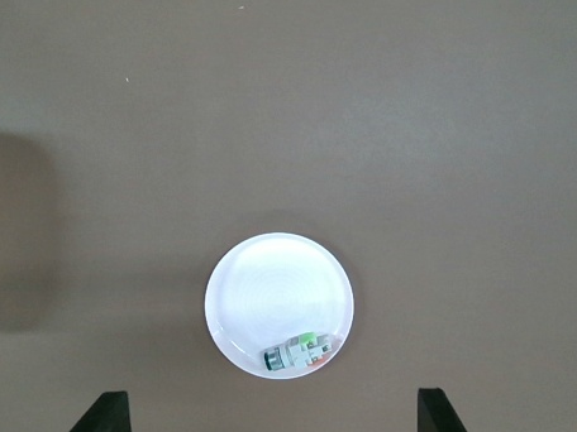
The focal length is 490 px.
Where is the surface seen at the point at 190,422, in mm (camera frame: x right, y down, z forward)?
(-127, 269, 636)

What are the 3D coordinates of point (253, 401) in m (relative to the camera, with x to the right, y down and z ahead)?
(-0.045, 0.240, 0.630)

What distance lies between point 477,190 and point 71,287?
20.82 inches

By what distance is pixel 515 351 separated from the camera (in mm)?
611

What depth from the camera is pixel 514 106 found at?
23.42 inches

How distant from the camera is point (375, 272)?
61.4 centimetres

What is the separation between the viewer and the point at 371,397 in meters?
0.62

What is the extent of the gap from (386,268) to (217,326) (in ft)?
0.74

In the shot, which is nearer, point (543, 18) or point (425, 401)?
point (425, 401)

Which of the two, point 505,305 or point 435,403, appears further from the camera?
point 505,305

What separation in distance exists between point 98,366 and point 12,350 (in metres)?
0.11

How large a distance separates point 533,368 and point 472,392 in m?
0.08

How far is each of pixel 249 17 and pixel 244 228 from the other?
260 millimetres

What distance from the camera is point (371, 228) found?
61.1 centimetres

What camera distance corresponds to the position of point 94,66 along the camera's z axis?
0.62m

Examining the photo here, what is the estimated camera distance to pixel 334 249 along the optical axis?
61.5 cm

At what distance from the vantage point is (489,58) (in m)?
0.59

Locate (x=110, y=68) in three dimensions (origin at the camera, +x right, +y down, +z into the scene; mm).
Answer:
(-220, -183, 616)

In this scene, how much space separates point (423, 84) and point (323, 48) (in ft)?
0.43

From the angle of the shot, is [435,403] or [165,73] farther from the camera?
[165,73]

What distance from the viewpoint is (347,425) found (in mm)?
627
